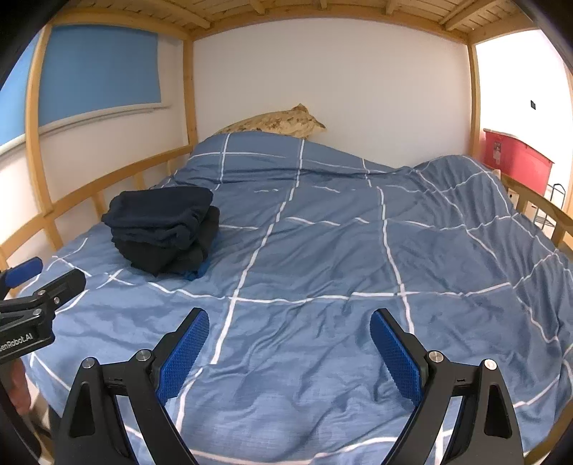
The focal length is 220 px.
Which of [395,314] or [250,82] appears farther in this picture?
[250,82]

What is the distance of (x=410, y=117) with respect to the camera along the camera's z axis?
99.6cm

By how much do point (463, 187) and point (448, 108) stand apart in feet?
2.097

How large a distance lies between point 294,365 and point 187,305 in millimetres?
220

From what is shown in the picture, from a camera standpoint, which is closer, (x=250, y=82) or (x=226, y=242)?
(x=226, y=242)

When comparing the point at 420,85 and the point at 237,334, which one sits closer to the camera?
the point at 237,334

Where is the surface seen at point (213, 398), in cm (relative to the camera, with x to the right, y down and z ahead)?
(-8.9, 18.2, 20.6)

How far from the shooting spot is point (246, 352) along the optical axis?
290 mm

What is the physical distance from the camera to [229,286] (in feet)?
1.369

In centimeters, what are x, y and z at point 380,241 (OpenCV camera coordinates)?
(23.6, -1.2, 53.8)

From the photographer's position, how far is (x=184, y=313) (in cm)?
34.5

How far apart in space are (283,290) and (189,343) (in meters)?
0.334

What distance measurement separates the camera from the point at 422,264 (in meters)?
0.445

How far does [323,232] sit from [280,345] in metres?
0.337

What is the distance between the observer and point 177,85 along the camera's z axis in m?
1.081

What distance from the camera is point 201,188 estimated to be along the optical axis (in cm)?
46.2

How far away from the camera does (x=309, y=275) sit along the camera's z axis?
447mm

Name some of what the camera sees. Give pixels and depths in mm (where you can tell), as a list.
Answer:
- blue checked duvet [340,250]: 508 mm
- low rail [543,203]
- red bin [515,160]
